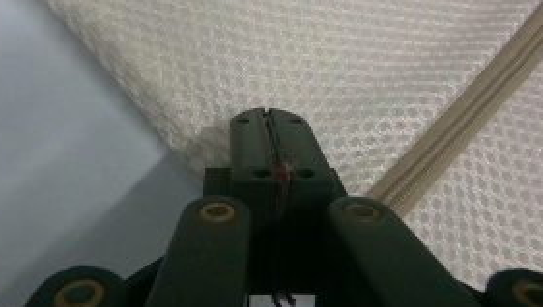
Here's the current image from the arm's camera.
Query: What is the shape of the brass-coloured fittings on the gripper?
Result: The brass-coloured fittings are round and ring-shaped.
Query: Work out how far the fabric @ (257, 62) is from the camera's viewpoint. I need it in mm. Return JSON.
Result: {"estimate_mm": 118}
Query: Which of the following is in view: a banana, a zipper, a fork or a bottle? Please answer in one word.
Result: Zipper
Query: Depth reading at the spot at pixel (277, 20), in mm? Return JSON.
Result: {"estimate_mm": 122}
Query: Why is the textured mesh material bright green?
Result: The textured mesh material is not bright green; it is a pale, off-white colour.
